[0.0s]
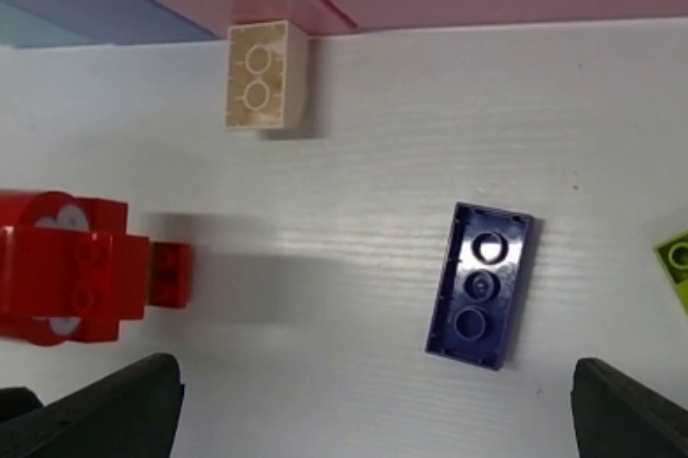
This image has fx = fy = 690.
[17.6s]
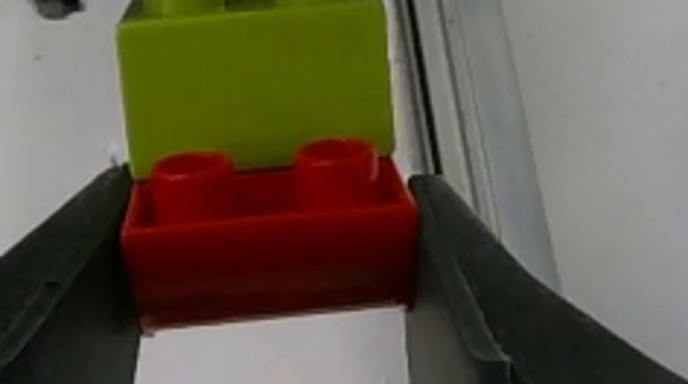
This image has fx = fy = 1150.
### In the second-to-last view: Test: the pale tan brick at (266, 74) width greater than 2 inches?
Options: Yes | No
No

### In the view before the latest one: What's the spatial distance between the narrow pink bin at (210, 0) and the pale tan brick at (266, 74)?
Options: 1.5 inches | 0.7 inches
1.5 inches

